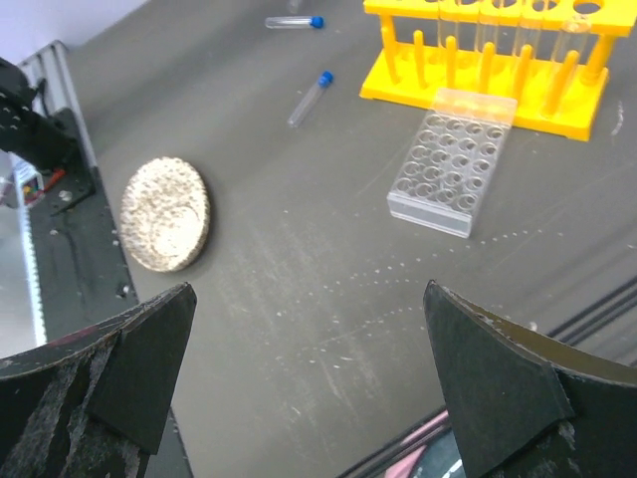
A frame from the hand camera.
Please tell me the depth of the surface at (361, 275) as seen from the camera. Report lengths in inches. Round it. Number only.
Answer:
15
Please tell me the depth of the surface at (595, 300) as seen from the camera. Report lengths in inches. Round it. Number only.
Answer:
12
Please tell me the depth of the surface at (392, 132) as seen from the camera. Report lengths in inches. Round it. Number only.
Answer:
17
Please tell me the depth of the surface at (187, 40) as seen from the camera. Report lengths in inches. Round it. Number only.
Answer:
24
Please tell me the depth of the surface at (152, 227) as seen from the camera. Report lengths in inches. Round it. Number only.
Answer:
18
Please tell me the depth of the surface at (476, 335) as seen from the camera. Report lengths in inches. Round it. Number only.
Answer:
4
